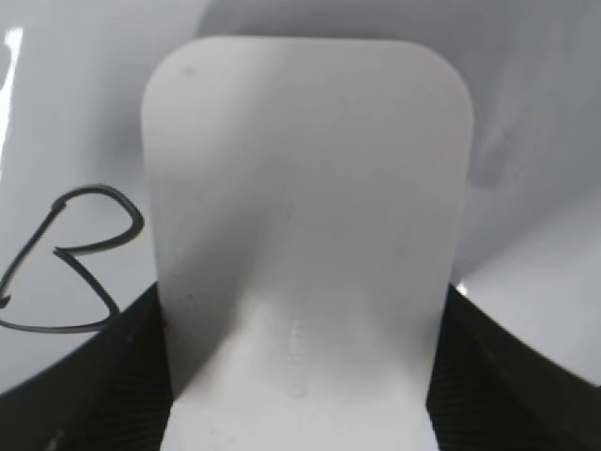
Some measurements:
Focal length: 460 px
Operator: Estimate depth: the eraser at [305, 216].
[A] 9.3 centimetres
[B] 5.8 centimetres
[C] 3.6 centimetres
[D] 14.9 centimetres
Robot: [A]
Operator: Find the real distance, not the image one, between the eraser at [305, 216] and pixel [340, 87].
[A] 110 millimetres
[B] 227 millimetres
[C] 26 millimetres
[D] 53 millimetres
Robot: [C]
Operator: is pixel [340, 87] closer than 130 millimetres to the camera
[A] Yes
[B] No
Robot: [A]
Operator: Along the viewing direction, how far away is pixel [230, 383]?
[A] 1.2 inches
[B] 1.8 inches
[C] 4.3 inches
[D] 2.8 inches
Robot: [C]
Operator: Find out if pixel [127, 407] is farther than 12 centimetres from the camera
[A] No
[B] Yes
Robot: [A]
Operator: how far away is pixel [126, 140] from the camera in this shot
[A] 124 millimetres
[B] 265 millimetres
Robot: [A]
